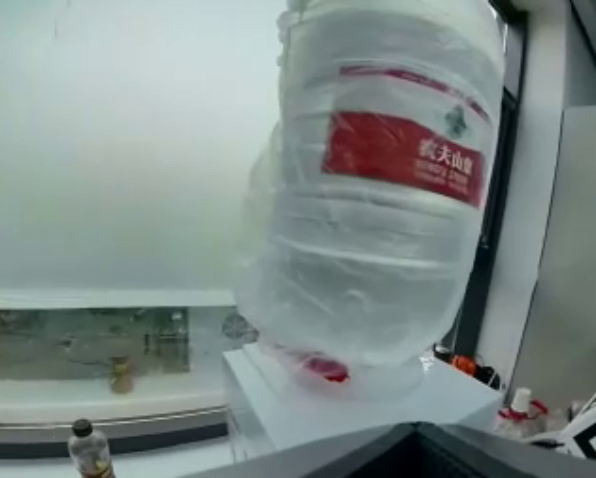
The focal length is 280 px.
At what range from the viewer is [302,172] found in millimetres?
254

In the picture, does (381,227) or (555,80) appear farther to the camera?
(555,80)

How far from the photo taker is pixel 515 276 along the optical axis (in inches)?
42.03

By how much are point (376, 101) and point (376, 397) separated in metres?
0.290

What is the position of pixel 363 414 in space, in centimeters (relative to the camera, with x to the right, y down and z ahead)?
(5.4, 17.5, 24.9)

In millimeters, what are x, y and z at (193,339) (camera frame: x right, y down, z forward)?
(-331, 289, 881)

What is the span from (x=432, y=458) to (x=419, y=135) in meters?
0.230

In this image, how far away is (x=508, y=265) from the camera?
111.6 centimetres

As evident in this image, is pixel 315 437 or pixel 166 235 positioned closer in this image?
pixel 315 437

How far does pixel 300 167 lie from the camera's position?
0.256m

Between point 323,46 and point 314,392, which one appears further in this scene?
point 314,392

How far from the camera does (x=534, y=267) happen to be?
98.7 centimetres

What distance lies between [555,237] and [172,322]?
151.4 centimetres

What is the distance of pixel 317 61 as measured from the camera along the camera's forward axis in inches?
9.86

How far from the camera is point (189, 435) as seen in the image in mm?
758

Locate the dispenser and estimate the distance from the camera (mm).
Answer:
(321,390), 285 mm

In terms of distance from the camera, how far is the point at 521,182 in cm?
111.4

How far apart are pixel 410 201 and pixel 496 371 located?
4.540 ft
